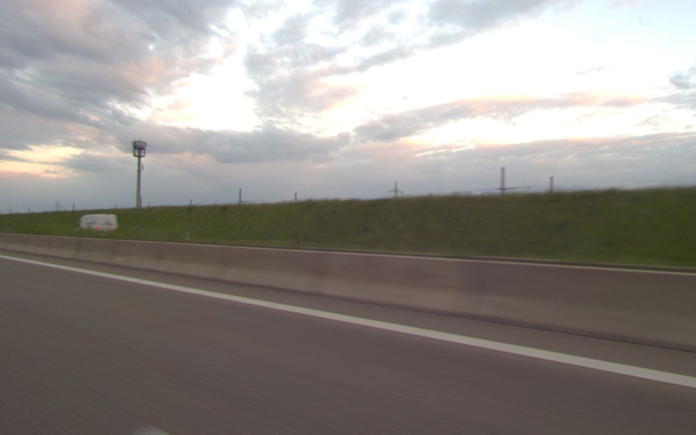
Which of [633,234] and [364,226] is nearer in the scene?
[633,234]

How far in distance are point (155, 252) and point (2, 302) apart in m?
5.35

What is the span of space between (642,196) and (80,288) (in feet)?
93.6

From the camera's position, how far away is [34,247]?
24.5 meters

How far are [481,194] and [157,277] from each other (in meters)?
29.4

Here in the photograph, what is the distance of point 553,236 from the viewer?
2913 cm

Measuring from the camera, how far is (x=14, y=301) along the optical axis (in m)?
10.5

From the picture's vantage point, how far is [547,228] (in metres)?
30.0

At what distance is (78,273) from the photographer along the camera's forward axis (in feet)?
50.7

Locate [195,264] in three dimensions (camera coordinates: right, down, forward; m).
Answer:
(-3.86, 1.16, 13.50)

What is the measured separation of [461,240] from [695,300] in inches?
1116

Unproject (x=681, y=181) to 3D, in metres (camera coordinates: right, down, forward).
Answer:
(19.73, -2.06, 28.48)

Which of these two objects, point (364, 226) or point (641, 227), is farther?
point (364, 226)

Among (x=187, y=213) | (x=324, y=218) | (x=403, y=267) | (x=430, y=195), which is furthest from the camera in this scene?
(x=187, y=213)

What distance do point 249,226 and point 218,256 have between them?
42.3 m

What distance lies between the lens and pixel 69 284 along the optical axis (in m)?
12.8

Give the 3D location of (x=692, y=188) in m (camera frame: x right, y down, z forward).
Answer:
(19.59, -1.60, 27.36)

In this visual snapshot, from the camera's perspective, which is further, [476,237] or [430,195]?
[430,195]

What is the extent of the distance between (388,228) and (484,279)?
32411 millimetres

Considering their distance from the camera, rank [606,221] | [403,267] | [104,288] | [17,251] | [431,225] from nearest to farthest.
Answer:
[403,267]
[104,288]
[17,251]
[606,221]
[431,225]

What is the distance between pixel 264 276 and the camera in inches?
441

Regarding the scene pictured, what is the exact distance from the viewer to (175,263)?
14324 mm

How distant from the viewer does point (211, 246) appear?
46.5ft
